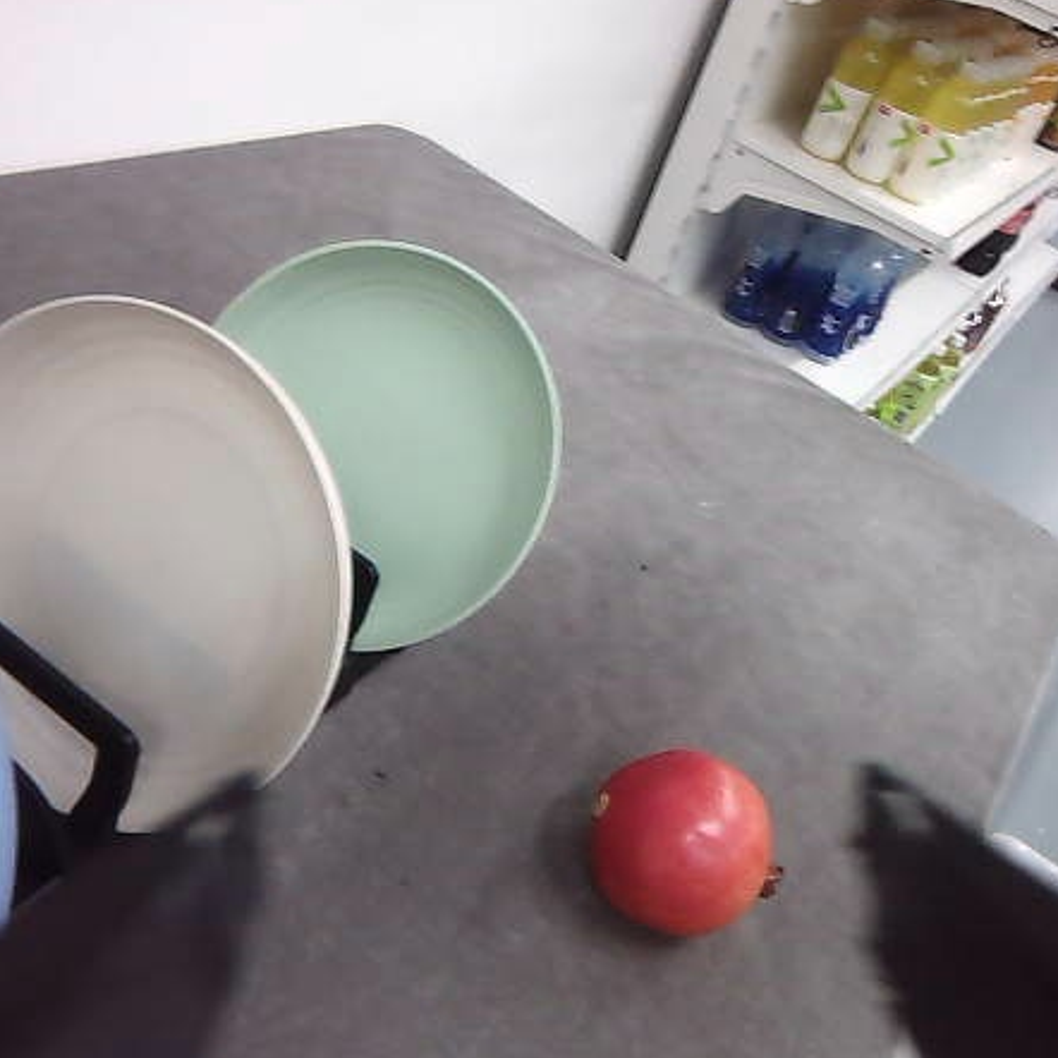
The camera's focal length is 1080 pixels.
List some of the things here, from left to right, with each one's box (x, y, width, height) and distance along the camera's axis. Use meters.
green plate: [215, 239, 345, 412]; 0.554 m
red pomegranate: [591, 749, 192, 187]; 0.462 m
blue water bottle: [720, 208, 82, 118]; 1.808 m
blue water bottle: [761, 218, 98, 127]; 1.807 m
yellow juice bottle: [802, 17, 96, 143]; 1.548 m
blue water bottle: [843, 242, 69, 110]; 1.790 m
yellow juice bottle: [845, 38, 108, 146]; 1.516 m
yellow juice bottle: [888, 60, 98, 143]; 1.538 m

